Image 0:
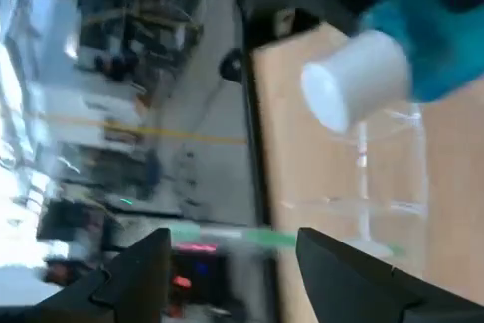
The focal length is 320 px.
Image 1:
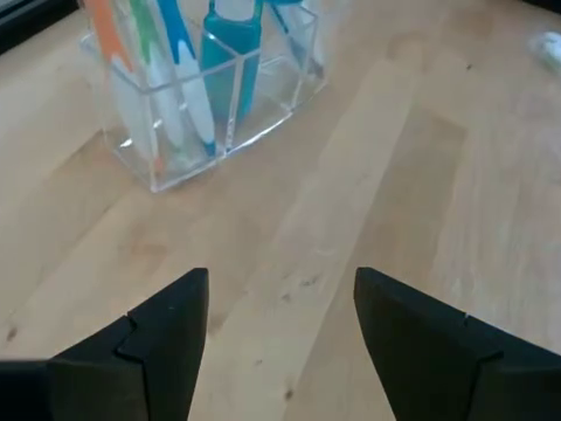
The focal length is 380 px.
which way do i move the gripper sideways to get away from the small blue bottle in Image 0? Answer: left
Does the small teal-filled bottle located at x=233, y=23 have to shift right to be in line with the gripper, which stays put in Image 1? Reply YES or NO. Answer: YES
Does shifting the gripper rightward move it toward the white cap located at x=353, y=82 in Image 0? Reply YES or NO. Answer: YES
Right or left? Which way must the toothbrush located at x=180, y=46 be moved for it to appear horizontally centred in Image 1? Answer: right
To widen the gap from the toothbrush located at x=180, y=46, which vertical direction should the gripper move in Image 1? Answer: down
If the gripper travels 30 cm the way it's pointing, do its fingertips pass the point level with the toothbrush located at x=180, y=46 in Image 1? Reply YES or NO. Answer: YES
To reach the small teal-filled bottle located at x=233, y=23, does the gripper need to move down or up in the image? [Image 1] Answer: up
